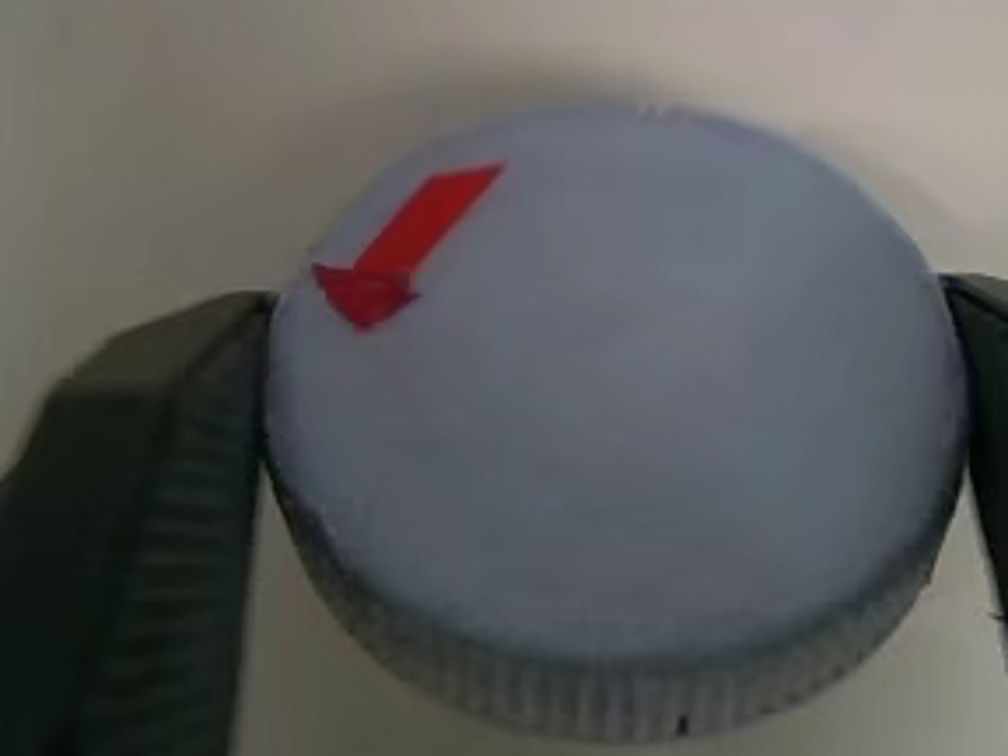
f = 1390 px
How far should the jaws open to grab the grey lid? Use millimeters. A rough figure will do.
45
How far does the grey lid lie from the point of view of this shot? Use millimeters. A rough figure will do.
84
